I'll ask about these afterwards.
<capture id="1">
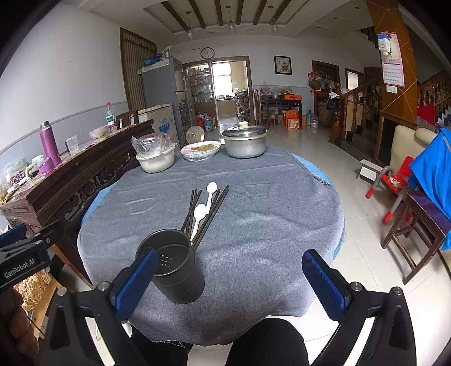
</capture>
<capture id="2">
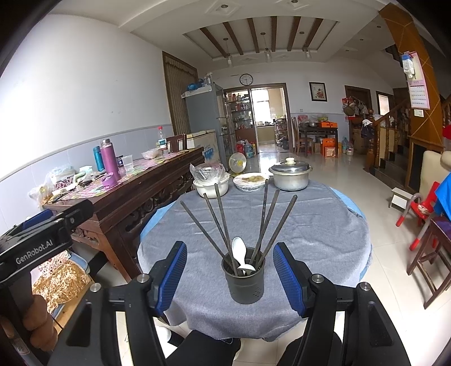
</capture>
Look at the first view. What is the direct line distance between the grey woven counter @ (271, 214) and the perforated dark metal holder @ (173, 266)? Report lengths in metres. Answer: Around 0.274 m
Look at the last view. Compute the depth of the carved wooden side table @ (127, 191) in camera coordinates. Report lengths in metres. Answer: Around 0.602 m
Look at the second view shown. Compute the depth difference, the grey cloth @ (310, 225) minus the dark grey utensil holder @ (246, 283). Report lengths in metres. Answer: Around 0.246 m
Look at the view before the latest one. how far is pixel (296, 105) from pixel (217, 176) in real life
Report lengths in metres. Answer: Around 4.175 m
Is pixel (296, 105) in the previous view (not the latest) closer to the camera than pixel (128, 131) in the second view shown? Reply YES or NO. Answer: NO
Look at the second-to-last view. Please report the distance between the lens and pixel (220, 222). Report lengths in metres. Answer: Around 0.401 m
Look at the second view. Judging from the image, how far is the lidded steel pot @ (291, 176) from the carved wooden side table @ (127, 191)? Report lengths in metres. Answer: Around 0.708 m
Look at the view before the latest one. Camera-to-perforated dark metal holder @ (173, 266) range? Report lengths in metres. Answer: Around 0.195 m
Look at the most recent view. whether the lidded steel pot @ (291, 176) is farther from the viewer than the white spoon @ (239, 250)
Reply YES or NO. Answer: YES
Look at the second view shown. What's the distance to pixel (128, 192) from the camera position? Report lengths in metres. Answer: Around 0.611 m
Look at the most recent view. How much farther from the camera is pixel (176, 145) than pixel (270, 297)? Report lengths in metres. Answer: Around 1.421 m
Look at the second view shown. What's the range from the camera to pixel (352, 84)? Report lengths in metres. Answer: Around 3.262 m
